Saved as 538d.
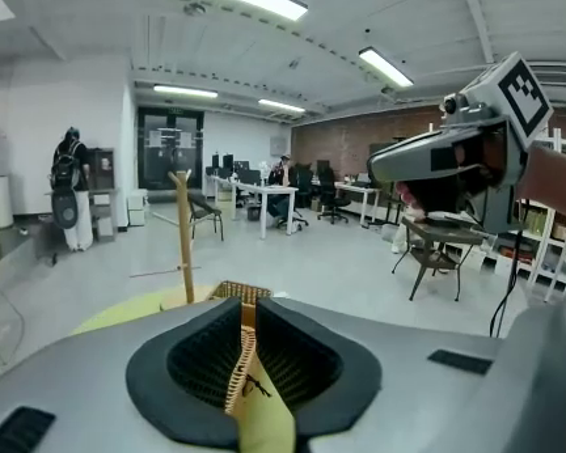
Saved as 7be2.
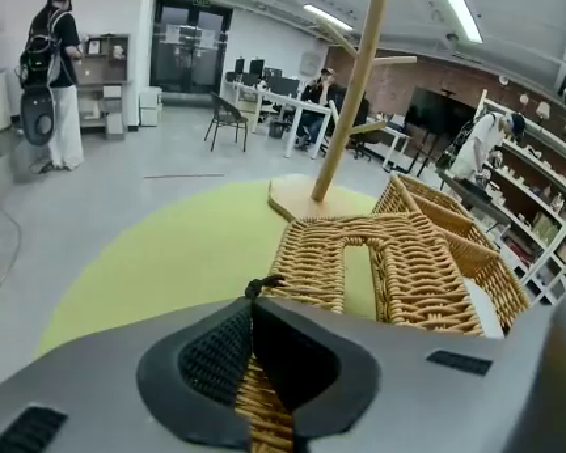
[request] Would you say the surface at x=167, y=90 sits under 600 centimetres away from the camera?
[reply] yes
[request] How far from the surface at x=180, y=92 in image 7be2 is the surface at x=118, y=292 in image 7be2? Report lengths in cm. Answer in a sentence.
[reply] It comes to 538 centimetres.
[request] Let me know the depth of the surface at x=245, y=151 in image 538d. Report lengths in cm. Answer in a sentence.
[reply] That's 487 centimetres.
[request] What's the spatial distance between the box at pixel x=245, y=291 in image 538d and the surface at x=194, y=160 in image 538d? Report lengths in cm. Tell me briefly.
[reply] Around 516 centimetres, point to point.
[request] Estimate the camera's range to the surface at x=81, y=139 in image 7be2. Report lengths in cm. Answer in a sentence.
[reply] I'd say 153 centimetres.
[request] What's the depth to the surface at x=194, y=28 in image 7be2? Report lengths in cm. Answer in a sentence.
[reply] I'd say 283 centimetres.
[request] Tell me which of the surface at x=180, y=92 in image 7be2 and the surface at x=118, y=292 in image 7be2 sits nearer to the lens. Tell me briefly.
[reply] The surface at x=118, y=292 in image 7be2, I think.
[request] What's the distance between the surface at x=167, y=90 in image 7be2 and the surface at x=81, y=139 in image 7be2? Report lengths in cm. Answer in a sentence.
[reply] It's about 299 centimetres.
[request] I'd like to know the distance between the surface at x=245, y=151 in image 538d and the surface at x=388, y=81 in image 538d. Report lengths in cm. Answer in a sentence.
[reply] I get 365 centimetres.
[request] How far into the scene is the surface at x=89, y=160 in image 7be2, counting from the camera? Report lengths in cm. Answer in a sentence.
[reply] That's 131 centimetres.
